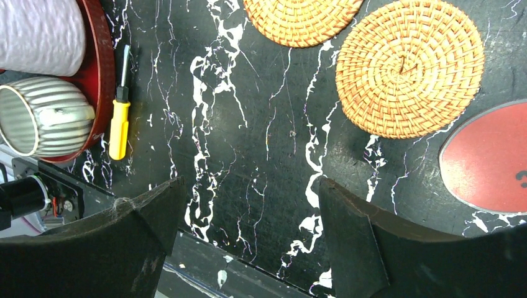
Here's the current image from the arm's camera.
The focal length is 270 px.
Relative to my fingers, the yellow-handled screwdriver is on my left.
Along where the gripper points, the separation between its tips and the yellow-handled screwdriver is 17 cm.
